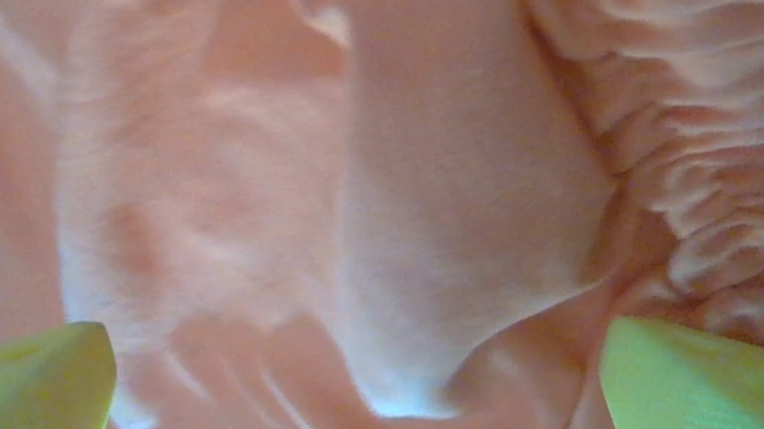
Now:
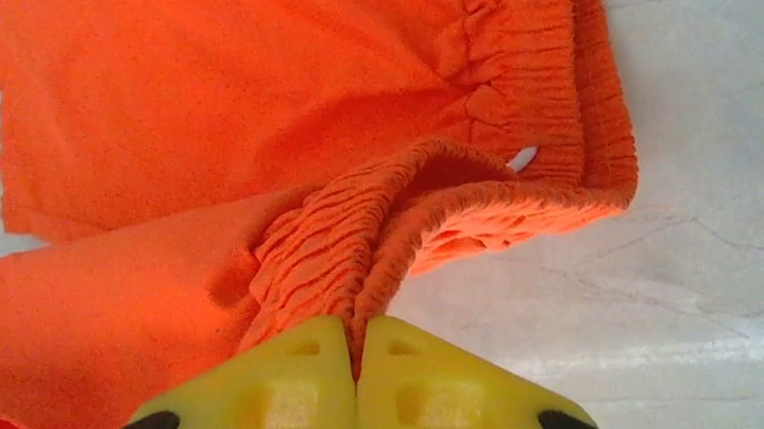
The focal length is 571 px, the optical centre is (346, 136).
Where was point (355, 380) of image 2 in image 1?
on the gripper
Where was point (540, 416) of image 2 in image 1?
on the gripper
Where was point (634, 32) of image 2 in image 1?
out of view
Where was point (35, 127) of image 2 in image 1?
out of view
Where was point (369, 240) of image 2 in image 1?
moved
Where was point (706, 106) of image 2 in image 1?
out of view
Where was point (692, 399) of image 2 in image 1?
out of view
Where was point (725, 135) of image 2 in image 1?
out of view
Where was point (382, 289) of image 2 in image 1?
on the gripper
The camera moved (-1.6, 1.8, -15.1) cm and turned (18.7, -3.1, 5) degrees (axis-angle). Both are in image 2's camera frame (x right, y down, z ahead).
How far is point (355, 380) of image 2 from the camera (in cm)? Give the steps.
In image 1: it moves with the camera, so can't triangulate
Estimated depth ≈ 7.0 cm
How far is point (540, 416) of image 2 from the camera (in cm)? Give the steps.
In image 1: it moves with the camera, so can't triangulate
Estimated depth ≈ 6.1 cm
